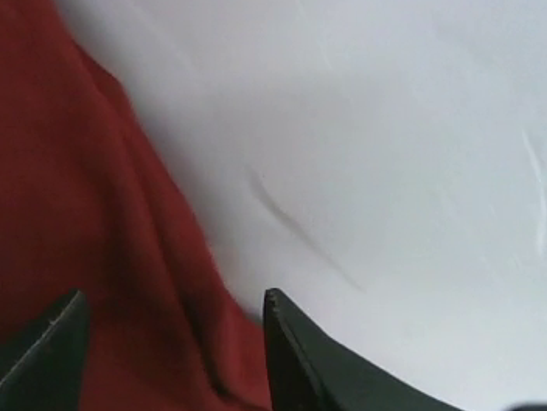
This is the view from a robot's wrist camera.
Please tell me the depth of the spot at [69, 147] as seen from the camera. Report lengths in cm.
approx. 13.4 centimetres

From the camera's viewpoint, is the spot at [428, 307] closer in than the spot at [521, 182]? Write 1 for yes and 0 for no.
0

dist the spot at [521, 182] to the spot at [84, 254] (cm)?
approx. 9.5 centimetres

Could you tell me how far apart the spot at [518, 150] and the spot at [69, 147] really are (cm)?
approx. 9.1 centimetres

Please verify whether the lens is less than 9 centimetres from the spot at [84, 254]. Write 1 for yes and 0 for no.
0

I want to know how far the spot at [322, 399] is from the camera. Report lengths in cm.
approx. 8.3 centimetres

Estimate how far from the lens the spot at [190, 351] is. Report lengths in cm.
approx. 16.3 centimetres

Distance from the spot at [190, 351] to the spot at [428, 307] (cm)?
approx. 6.2 centimetres

